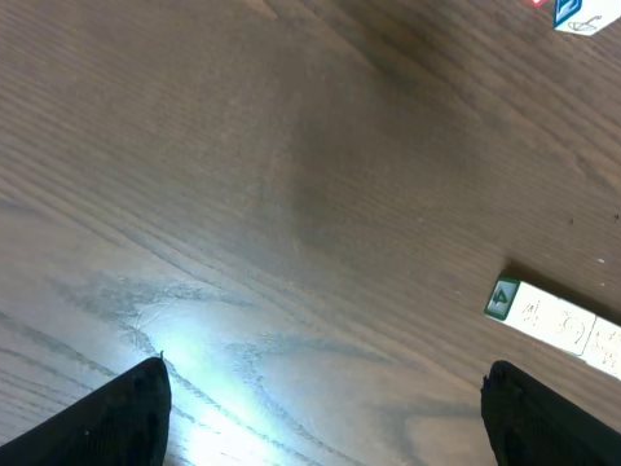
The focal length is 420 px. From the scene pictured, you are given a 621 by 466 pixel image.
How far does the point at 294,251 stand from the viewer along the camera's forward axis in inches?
11.20

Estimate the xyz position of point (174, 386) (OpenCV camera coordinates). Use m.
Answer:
(-0.089, 0.101, 0.278)

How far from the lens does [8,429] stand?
269 mm

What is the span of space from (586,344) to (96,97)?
36.2cm

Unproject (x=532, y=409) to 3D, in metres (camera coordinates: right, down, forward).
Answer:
(0.040, 0.032, 0.073)

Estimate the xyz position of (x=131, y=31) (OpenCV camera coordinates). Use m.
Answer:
(-0.116, -0.131, 0.276)

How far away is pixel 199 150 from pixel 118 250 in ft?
0.272

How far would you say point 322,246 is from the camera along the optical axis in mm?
286

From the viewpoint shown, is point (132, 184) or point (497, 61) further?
point (497, 61)

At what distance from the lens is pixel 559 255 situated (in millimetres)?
301

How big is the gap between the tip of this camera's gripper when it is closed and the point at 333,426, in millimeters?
216

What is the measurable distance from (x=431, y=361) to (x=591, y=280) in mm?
137

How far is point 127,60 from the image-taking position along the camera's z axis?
0.905 feet

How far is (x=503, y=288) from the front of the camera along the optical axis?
11.23 inches

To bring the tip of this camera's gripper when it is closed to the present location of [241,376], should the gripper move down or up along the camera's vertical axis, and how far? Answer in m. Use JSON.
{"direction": "down", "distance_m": 0.061}

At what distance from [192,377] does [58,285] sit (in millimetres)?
103

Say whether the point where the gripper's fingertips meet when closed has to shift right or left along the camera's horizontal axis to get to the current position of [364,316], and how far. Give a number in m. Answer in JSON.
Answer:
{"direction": "right", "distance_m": 0.034}

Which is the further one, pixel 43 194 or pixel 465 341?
pixel 465 341

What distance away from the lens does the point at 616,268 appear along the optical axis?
0.305 metres

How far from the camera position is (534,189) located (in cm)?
30.0

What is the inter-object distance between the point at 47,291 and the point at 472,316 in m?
0.285

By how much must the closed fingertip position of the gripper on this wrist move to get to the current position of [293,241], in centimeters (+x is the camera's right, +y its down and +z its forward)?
(-1.4, -2.8, 18.9)

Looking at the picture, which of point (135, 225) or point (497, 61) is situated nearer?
point (135, 225)

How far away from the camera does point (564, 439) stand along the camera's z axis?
0.208ft

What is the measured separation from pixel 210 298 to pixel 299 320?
61 millimetres
